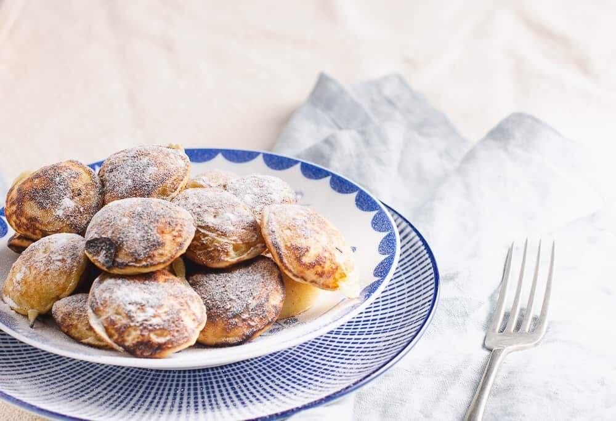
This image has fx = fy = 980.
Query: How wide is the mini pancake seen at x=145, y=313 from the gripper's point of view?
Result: about 4 centimetres
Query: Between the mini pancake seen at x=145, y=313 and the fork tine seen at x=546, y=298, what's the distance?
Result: about 19 centimetres
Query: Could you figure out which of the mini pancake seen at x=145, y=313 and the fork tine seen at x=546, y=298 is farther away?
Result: the fork tine
